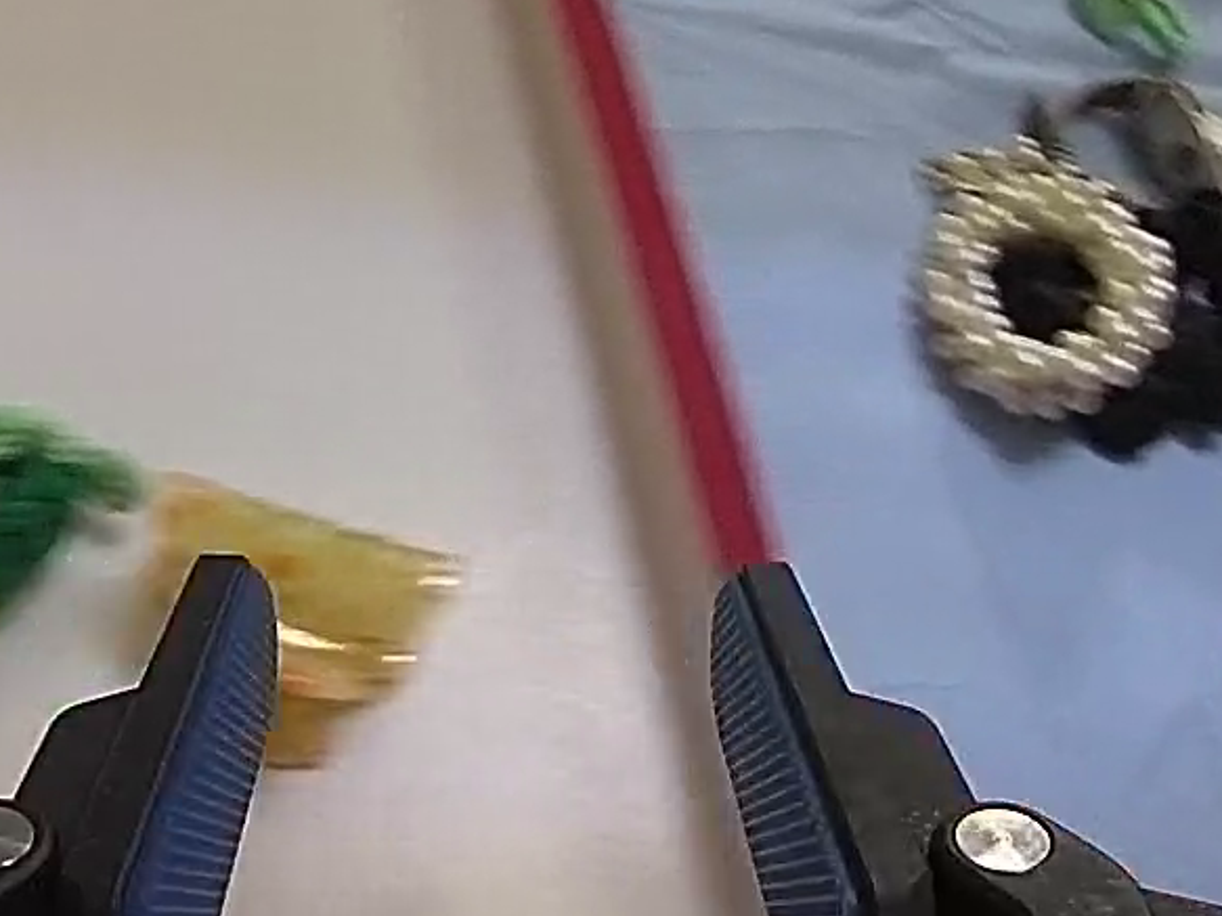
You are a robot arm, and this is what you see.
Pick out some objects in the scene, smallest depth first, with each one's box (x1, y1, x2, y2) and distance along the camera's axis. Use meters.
- yellow plastic packet: [130, 474, 459, 767], 0.171 m
- silver brooch: [916, 140, 1176, 419], 0.256 m

